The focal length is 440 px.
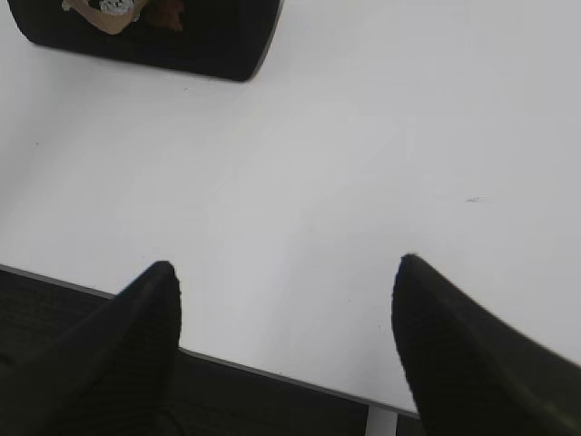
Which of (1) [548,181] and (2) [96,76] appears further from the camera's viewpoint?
(2) [96,76]

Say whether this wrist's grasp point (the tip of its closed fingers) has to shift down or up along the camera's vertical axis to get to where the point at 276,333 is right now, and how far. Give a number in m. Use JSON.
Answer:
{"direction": "down", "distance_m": 0.071}

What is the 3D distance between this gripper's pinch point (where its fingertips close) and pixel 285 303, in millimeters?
223

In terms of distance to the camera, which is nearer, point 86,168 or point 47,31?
point 86,168

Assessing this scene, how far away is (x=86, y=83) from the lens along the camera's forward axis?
0.46 m

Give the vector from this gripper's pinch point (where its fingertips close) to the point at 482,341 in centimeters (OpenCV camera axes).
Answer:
(3.5, -0.1, -4.2)

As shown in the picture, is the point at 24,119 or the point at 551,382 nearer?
the point at 551,382

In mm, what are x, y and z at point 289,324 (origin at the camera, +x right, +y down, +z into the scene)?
(-3, 91, 330)

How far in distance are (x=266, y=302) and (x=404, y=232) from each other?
12.9 centimetres

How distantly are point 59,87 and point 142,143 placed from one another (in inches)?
4.68

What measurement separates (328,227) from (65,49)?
0.34 metres

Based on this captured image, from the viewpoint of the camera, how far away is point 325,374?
311mm

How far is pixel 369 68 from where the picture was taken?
0.48 metres

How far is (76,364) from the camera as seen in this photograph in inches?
2.85

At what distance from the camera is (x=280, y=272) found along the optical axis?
35.1 centimetres

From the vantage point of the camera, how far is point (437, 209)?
386 millimetres

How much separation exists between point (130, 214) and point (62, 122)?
0.13 metres

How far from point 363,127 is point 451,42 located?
0.17 meters

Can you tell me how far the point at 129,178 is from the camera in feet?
1.30

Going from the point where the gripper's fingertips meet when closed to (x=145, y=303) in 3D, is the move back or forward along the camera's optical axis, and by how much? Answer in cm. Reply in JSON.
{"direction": "back", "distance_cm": 2.7}

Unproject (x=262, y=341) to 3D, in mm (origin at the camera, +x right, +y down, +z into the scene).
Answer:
(-21, 101, 322)

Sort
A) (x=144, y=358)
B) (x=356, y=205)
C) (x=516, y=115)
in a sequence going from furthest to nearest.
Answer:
(x=516, y=115) > (x=356, y=205) > (x=144, y=358)

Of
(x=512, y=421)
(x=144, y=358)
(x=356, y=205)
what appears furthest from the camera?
(x=356, y=205)

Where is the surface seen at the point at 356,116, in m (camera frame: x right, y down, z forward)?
(0.063, -0.084, 0.443)

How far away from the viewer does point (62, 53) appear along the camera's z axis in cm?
48.0

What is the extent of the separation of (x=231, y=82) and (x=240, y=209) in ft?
0.51

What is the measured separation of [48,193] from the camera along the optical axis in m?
0.39
